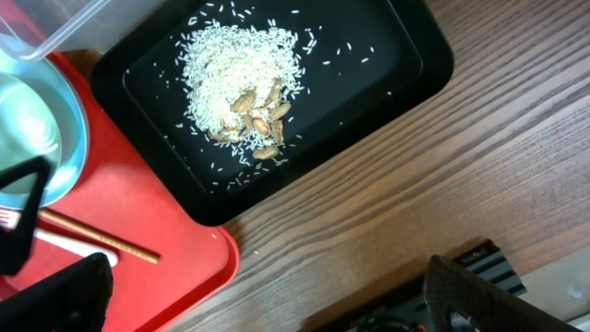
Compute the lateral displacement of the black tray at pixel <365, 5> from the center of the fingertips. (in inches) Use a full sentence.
Relative to the jaws, the side-to-side position of the black tray at pixel <365, 5> is 3.3 in to the right.
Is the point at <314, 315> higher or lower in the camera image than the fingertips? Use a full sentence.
In the camera image, the point at <314, 315> appears lower than the fingertips.
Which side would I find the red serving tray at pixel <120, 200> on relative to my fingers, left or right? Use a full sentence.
To bring the tool in line with the red serving tray at pixel <120, 200>, nudge it left.
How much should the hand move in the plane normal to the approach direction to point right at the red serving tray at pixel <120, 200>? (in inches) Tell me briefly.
Go 6.5 in to the left and 5.2 in down.
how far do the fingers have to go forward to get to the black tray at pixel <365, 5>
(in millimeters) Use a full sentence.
The fingertips would draw level with the black tray at pixel <365, 5> after a forward move of 239 mm.
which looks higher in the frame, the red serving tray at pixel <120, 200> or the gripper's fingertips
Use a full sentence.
The red serving tray at pixel <120, 200> is higher in the frame.
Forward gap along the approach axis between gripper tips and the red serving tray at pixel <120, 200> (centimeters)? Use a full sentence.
The red serving tray at pixel <120, 200> lies ahead of the gripper tips, along the gripper axis, by 23.4 cm.
